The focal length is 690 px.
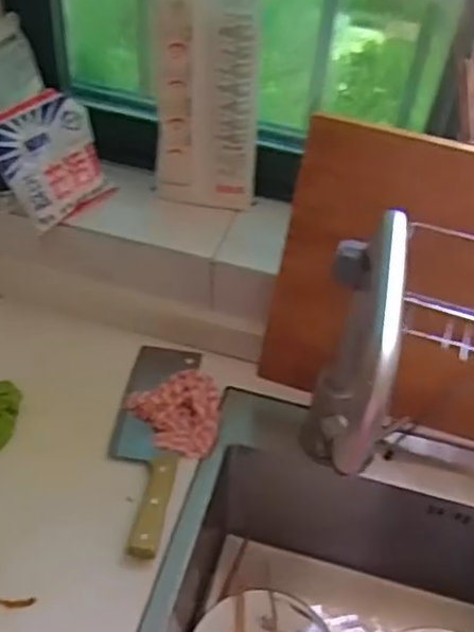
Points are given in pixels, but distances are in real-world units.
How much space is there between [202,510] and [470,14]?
0.584m

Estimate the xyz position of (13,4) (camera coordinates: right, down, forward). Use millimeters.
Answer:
(-255, -354, 804)

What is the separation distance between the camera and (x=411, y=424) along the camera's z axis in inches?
29.75

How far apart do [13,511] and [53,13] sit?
22.34 inches

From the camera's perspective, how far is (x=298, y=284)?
2.395 ft

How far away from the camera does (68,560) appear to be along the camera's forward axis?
785mm

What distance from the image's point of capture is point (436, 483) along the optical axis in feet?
2.573

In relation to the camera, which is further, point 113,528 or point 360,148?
point 113,528

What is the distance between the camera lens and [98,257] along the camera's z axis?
2.729 ft

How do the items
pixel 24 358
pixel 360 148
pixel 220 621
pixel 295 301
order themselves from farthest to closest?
pixel 24 358, pixel 220 621, pixel 295 301, pixel 360 148

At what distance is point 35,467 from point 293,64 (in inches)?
23.94

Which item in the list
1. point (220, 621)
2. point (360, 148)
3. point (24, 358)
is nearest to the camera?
point (360, 148)

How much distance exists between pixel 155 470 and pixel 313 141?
1.235 feet

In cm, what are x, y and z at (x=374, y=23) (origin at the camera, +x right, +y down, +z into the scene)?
(17.2, -36.4, 86.7)

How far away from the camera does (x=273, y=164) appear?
0.856 metres

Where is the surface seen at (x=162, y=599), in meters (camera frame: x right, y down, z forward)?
(-0.072, 0.275, 0.673)

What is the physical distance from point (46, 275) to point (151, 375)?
6.95 inches

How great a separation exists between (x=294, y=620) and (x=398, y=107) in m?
0.659

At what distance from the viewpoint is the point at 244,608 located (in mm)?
829

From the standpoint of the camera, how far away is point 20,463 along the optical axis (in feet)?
2.534

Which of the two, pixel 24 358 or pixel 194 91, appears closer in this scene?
pixel 194 91

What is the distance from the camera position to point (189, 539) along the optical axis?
2.359 ft

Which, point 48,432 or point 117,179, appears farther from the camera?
point 117,179
